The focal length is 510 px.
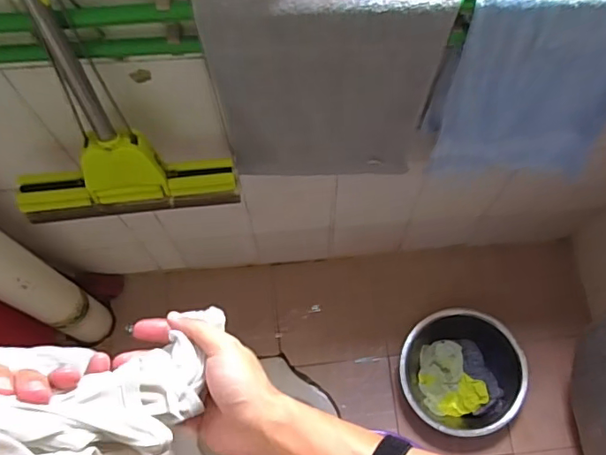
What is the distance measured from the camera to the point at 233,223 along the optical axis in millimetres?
1247

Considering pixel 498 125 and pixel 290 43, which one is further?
pixel 498 125

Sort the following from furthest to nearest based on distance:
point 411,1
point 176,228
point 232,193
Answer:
1. point 176,228
2. point 232,193
3. point 411,1

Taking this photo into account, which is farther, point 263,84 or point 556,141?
point 556,141

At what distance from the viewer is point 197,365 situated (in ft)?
1.328

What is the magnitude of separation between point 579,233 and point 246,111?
1054 mm

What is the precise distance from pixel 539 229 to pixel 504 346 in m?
0.369

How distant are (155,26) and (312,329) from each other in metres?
0.930

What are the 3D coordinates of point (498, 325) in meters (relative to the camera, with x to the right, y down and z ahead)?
(0.521, 0.260, 1.293)

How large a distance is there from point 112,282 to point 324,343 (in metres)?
0.595

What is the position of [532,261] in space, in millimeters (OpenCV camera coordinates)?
(683, 101, 1465)

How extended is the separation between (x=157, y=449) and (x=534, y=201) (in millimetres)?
1234

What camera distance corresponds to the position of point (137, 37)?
705mm

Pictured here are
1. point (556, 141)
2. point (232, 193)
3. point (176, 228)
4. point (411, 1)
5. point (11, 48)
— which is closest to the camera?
point (411, 1)

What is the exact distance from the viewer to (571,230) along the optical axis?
1398mm

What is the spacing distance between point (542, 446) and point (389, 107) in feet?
3.347

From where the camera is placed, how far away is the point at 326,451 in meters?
0.347

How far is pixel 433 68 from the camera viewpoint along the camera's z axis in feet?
2.458

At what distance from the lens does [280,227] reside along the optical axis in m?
1.318

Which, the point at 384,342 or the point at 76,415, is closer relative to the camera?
the point at 76,415

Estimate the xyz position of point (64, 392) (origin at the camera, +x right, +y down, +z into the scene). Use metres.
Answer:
(-0.146, 0.104, 0.320)

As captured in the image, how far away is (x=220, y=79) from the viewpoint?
30.05 inches

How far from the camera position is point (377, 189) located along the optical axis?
116.2 cm
